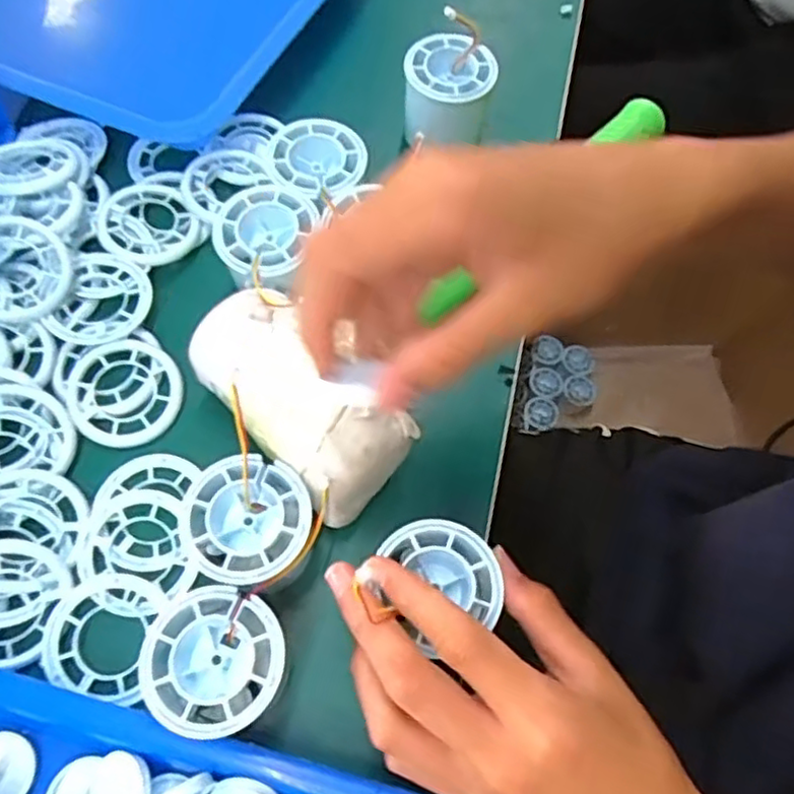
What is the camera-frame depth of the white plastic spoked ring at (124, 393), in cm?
35.3
